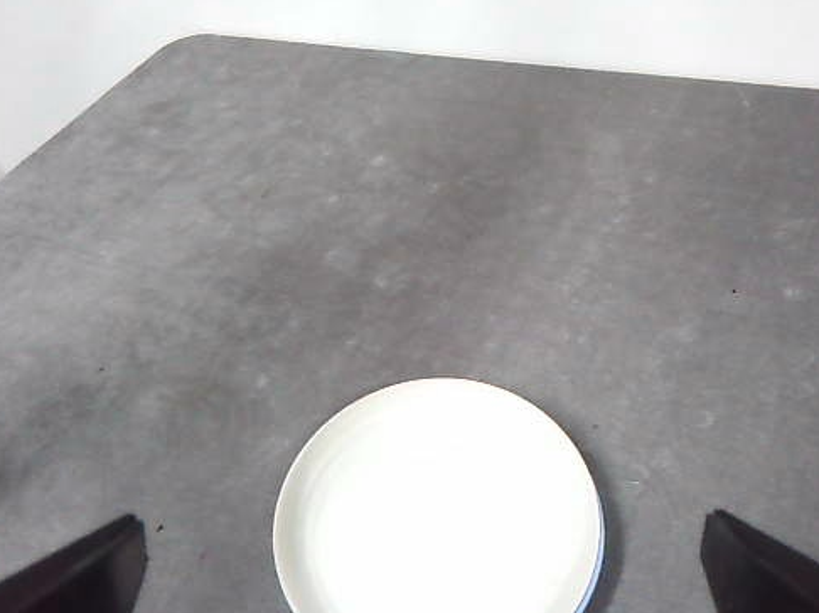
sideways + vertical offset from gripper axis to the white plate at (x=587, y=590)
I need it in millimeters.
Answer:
Right: 93 millimeters, then down: 211 millimeters
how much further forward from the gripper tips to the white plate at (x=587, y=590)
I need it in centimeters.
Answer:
25.2 centimeters
